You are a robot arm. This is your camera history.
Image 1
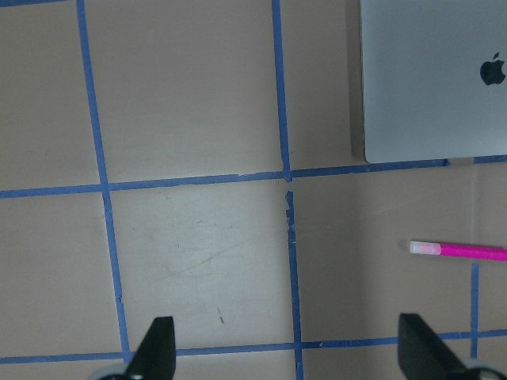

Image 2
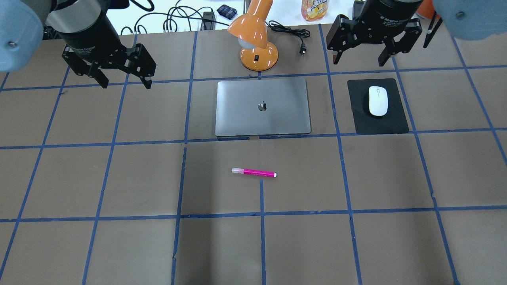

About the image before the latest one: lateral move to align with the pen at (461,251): Right 25.1 cm
